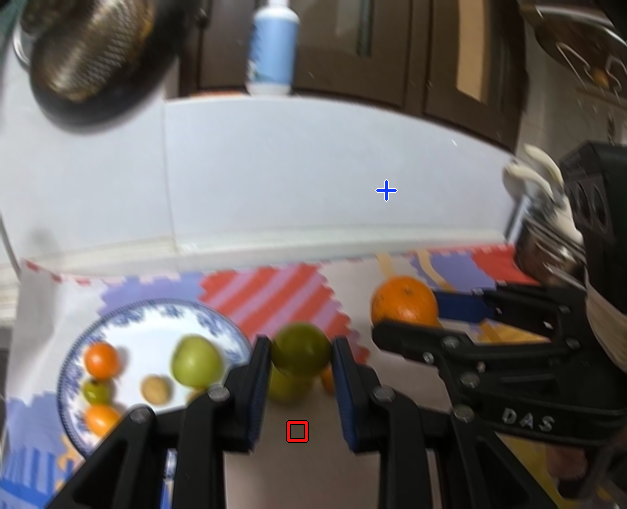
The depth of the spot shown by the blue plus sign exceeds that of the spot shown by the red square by 21.1 cm.
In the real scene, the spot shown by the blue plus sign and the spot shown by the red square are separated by 34.9 cm, point to point.
